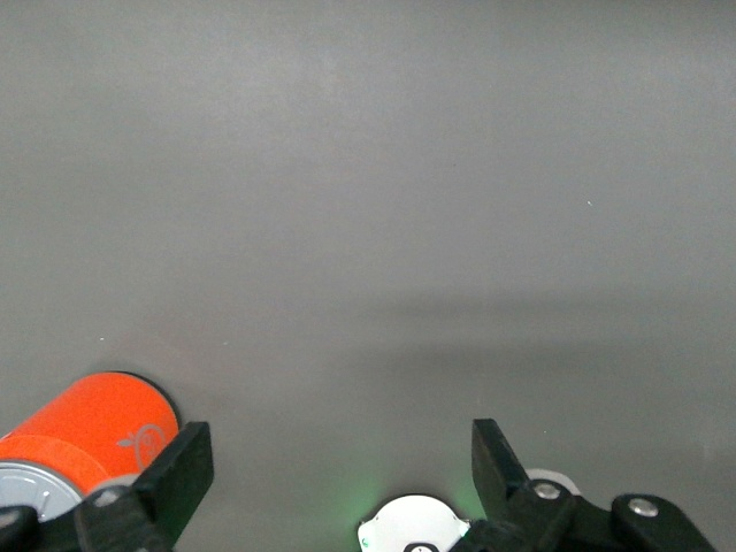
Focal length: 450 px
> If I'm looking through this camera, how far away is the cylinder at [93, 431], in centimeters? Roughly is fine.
54 centimeters
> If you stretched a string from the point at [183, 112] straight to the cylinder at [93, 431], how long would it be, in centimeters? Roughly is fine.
42 centimeters
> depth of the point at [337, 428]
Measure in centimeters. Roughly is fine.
69 centimeters
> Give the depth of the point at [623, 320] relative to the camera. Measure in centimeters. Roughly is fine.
64 centimeters
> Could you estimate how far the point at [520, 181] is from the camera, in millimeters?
594 millimeters
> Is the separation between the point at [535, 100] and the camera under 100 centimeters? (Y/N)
Y
